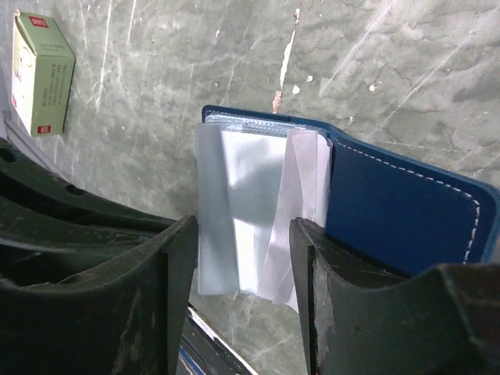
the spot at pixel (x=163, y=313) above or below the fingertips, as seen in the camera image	below
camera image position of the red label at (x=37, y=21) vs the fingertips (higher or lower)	higher
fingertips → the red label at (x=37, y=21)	29 cm
